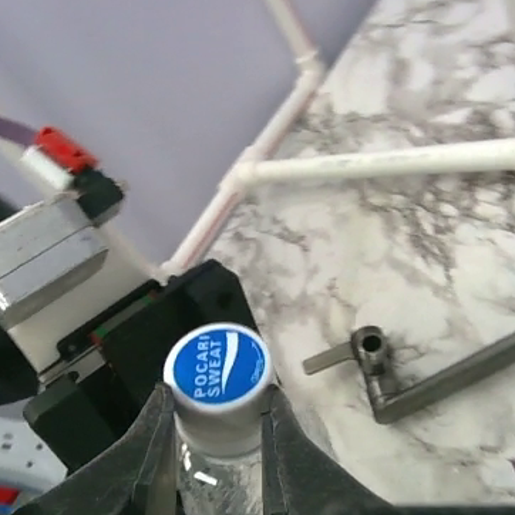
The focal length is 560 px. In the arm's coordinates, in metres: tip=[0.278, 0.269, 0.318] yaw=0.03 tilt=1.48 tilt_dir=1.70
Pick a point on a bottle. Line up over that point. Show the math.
Bottle: at (218, 372)
Going straight down, the gripper lands at: (227, 402)
Error right in the image ~ 0.002 m
Error up in the image ~ 0.007 m
Image right, in the arm's axes = (cos(yaw), sin(yaw)) = (cos(0.03), sin(0.03)) = (1.000, 0.030)
Image up, in the arm's axes = (-sin(yaw), cos(yaw)) = (-0.030, 1.000)
Move = error right * image right + error up * image up = 0.002 * (1.000, 0.030) + 0.007 * (-0.030, 1.000) = (0.002, 0.007) m
Target = tip + move = (0.278, 0.269) + (0.002, 0.007) = (0.280, 0.276) m
Distance to move = sqrt(0.002**2 + 0.007**2) = 0.007 m
Lined up before the move (within 0.02 m)? 0.007 < 0.02, so yes
